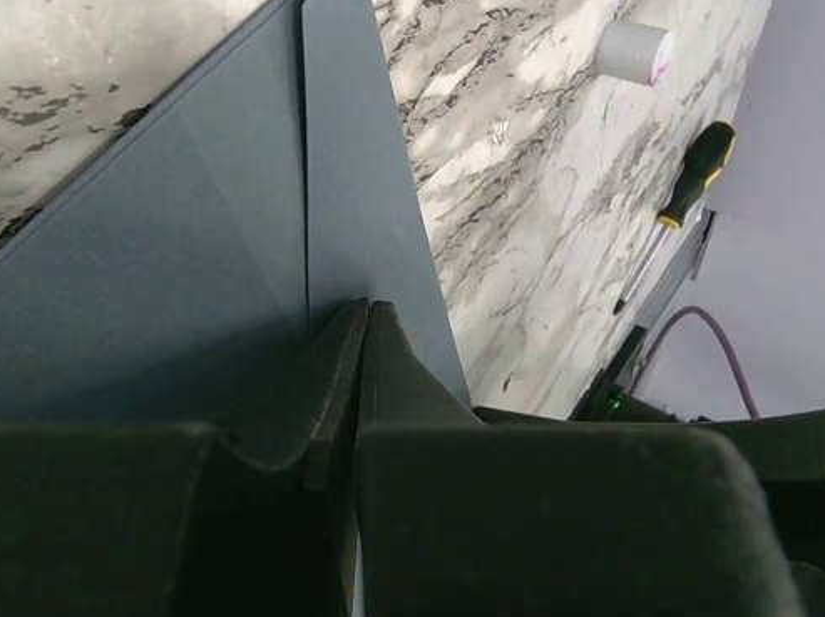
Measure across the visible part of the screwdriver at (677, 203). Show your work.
Physical size ≈ 15.3 cm
Opposite edges: (614, 309), (726, 123)
Size in the image = sqrt((726 - 614)^2 + (309 - 123)^2) = 217 px
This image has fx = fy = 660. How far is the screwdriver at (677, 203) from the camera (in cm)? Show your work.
Depth = focal length * physical size / size in the image = 660 * 15.3 / 217 = 46.5 cm
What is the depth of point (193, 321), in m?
0.11
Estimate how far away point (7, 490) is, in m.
0.03
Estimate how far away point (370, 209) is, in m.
0.14
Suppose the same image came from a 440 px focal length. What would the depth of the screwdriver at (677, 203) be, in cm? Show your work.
Depth = focal length * physical size / size in the image = 440 * 15.3 / 217 = 31.0 cm
